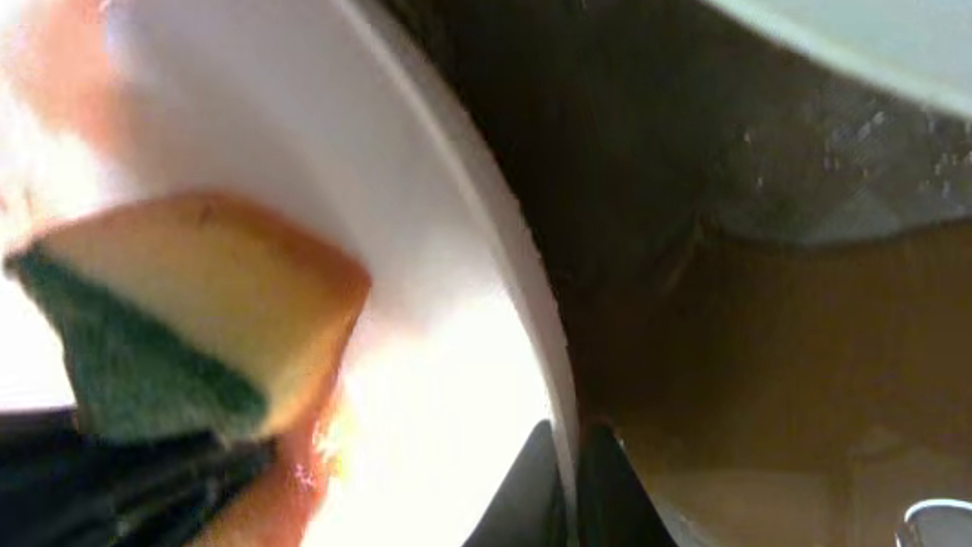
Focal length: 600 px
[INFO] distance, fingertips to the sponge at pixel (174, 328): 6.4 cm
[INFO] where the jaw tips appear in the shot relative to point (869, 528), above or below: above
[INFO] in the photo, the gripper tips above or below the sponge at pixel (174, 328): below
